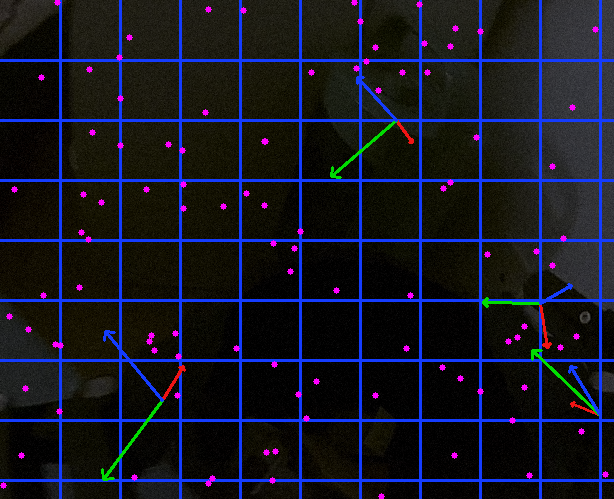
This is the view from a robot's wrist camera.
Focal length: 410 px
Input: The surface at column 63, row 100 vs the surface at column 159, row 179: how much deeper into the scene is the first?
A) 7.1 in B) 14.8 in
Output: B) 14.8 in
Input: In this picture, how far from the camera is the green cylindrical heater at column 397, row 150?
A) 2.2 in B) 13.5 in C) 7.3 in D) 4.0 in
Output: B) 13.5 in
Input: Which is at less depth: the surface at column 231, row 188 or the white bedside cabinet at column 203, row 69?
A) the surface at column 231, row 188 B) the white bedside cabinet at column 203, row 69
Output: B) the white bedside cabinet at column 203, row 69
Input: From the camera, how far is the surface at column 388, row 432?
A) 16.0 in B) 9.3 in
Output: A) 16.0 in
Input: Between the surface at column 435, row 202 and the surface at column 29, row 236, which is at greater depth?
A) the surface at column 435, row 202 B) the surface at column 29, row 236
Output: B) the surface at column 29, row 236
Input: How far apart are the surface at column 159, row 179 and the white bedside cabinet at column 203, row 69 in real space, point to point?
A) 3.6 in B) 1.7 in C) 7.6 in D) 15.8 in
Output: C) 7.6 in
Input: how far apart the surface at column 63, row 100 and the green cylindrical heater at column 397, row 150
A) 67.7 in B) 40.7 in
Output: B) 40.7 in
